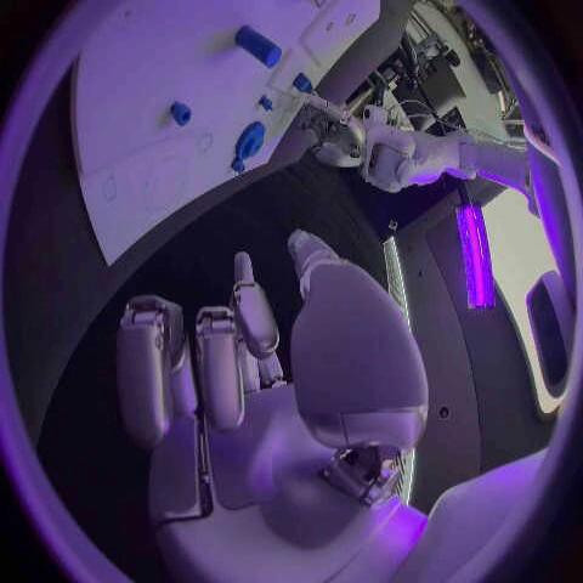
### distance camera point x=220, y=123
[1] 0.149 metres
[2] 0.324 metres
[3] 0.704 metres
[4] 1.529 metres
[1] 0.149 metres

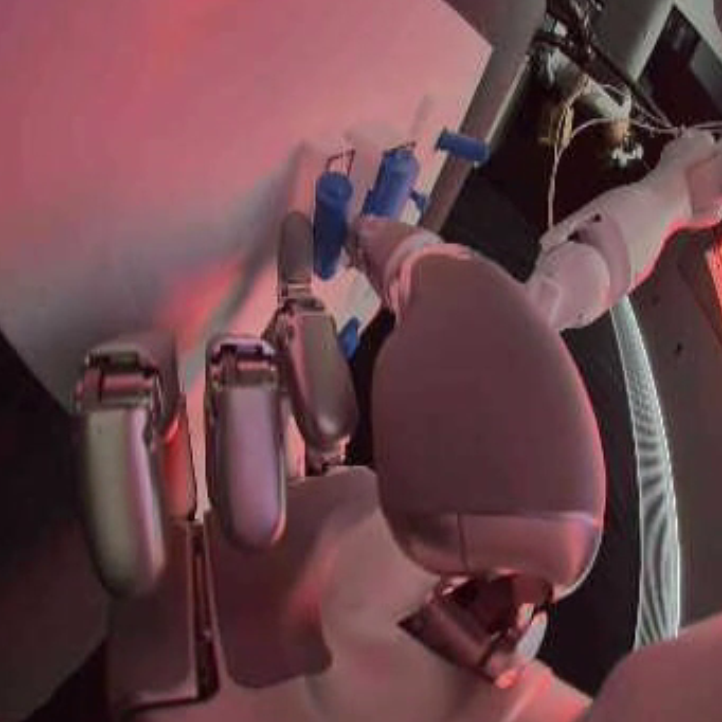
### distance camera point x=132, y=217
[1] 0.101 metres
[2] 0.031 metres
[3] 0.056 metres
[3] 0.056 metres

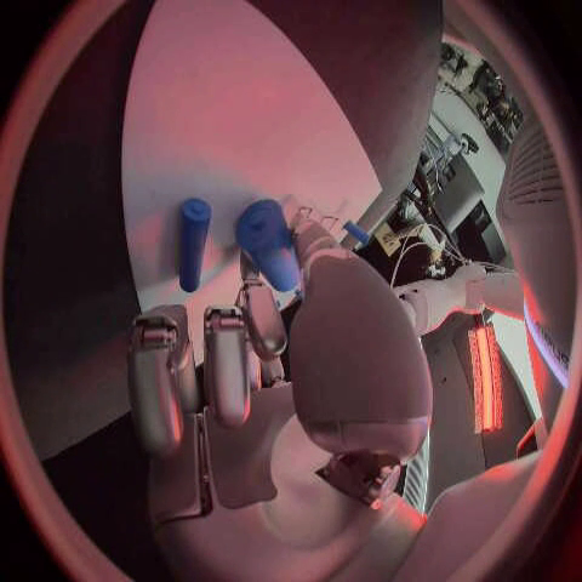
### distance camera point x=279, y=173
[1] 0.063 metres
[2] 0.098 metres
[2] 0.098 metres

